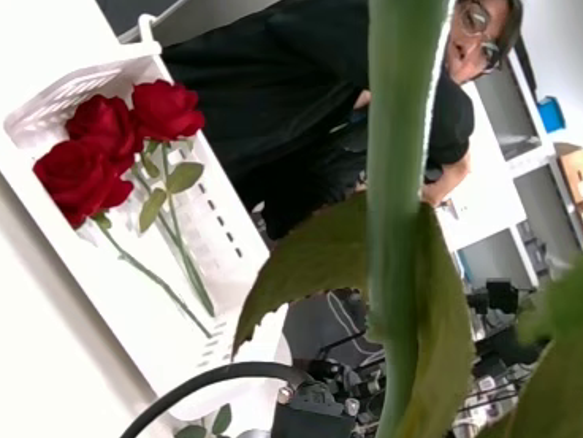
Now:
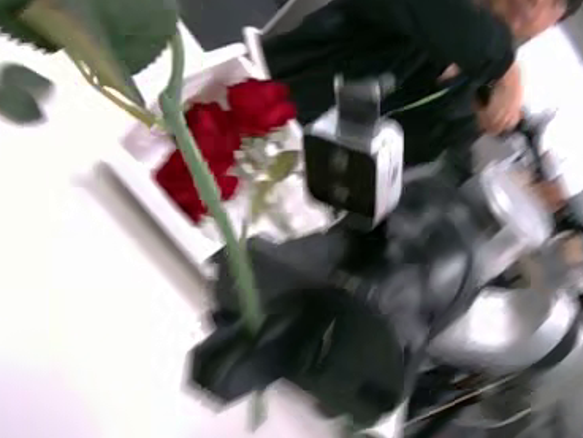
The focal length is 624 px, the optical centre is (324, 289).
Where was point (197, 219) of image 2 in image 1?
[80, 222]
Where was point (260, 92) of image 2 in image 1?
[169, 97]
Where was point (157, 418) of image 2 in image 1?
out of view
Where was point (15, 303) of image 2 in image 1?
out of view
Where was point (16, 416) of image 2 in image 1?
out of view
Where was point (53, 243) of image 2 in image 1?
out of view
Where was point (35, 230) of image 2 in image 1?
out of view
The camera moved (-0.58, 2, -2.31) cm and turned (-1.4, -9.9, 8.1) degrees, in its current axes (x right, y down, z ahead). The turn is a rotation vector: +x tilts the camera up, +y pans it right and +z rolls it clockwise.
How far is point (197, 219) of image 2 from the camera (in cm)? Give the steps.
Match in image 1: (80, 222)
Lens distortion: small
Corrected for the turn = (80, 222) rotated by (1.4, 9.9, -8.1) degrees = (189, 236)
Parallax in y = 236 − 219 = 17 px
Pixels from centre = 236 − 289 = -53 px
Depth = (focal length × move down − pixels from centre × move ahead) ÷ parallax = (624 × 2 − (-53) × (-2.31)) ÷ 17 = (1248 − 122.43) ÷ 17 = 1125.57 ÷ 17 = 66.2 cm
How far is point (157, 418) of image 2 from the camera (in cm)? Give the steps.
Match in image 1: out of view, so can't triangulate
Depth by eye ≈ 51.4 cm
